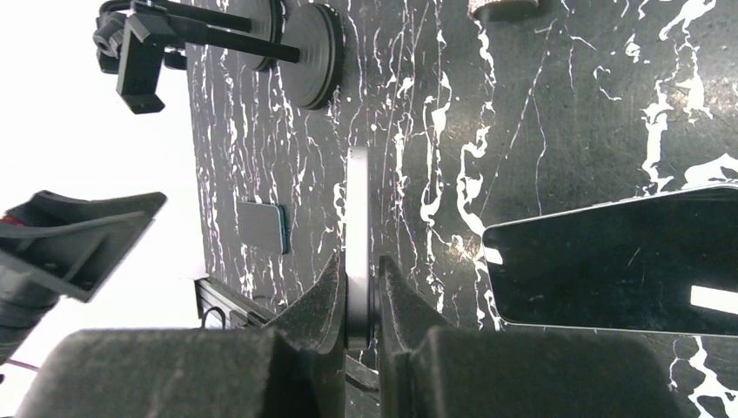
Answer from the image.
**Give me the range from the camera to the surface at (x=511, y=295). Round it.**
Approx. 26 cm

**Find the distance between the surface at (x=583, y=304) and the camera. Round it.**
Approx. 22 cm

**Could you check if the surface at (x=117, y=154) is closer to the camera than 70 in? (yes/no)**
Yes

